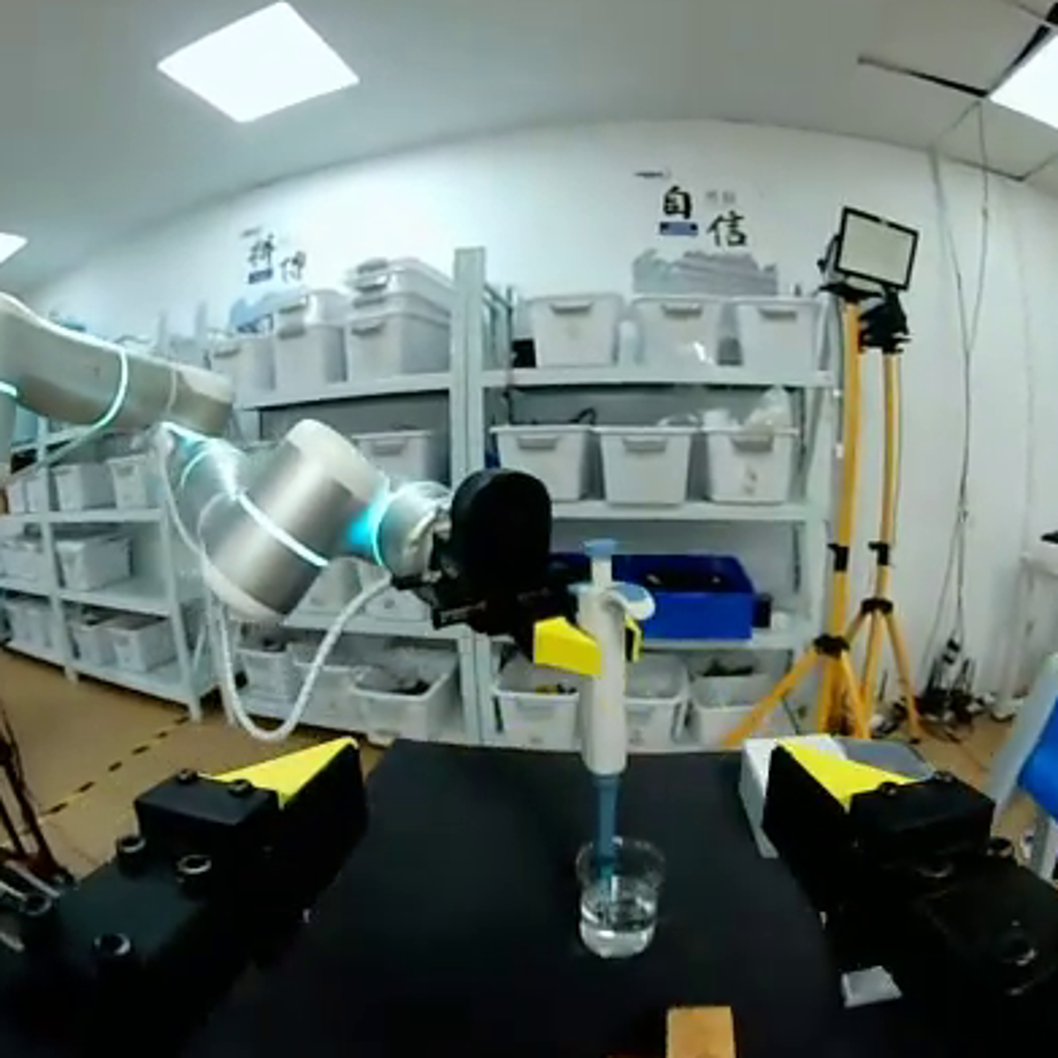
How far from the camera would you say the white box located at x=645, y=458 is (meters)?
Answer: About 1.650 m from the camera.
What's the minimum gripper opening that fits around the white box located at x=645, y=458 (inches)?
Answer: Roughly 10.1 in.
